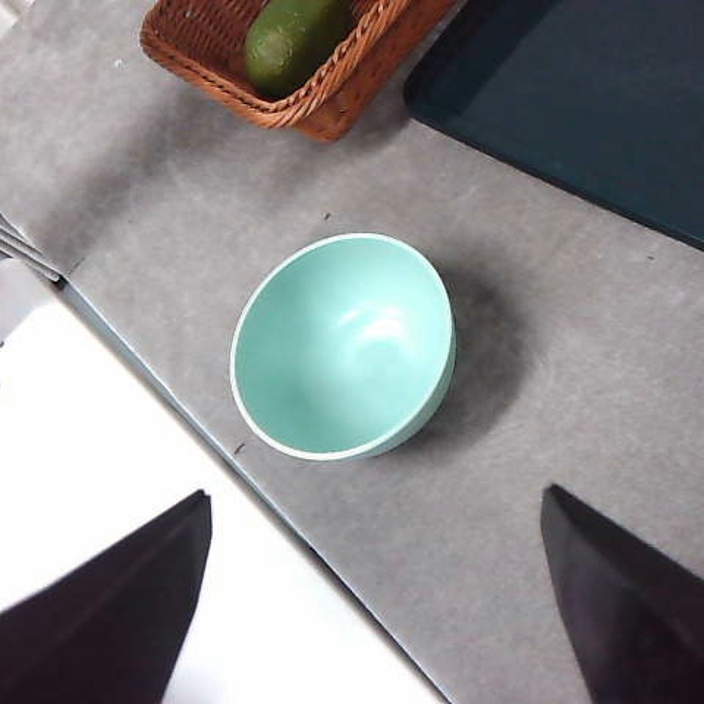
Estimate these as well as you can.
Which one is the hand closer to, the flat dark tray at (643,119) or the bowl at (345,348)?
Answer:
Go with the bowl.
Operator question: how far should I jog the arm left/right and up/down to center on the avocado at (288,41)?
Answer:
About 5.4 cm to the left and 10.2 cm up.
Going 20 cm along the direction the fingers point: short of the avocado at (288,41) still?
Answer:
yes
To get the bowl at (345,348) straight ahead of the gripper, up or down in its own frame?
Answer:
In the tool frame, pointing straight at the bowl at (345,348) requires the gripper to move down.
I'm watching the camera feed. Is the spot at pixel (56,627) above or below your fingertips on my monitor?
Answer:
In the photo, the spot at pixel (56,627) is below the fingertips.
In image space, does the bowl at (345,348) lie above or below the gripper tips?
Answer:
In the photo, the bowl at (345,348) is above the gripper tips.
